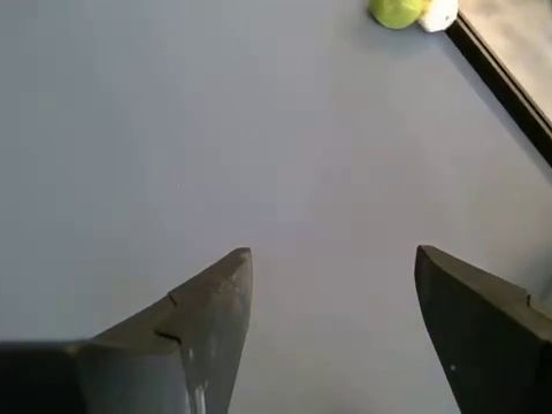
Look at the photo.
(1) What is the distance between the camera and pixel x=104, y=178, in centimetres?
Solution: Roughly 27.7 centimetres.
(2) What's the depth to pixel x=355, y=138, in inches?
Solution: Roughly 13.6 inches.
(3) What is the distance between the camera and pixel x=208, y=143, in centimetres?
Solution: Roughly 30.8 centimetres.
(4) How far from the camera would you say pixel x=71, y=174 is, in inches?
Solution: Roughly 10.7 inches.
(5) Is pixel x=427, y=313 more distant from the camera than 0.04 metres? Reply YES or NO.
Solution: YES.
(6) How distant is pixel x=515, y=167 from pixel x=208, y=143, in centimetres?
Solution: Roughly 31.9 centimetres.
